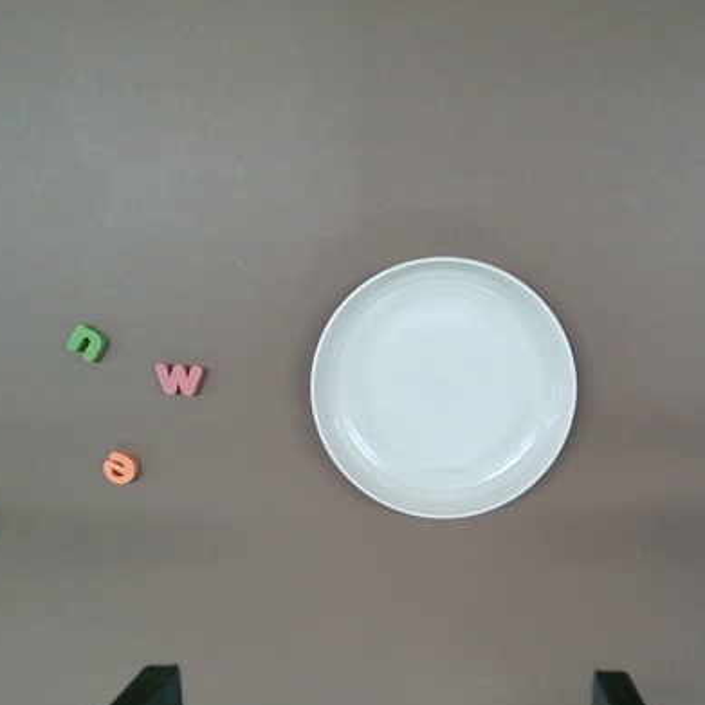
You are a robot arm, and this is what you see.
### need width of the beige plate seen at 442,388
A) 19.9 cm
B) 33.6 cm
A

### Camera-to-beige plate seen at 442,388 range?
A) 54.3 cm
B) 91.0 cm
A

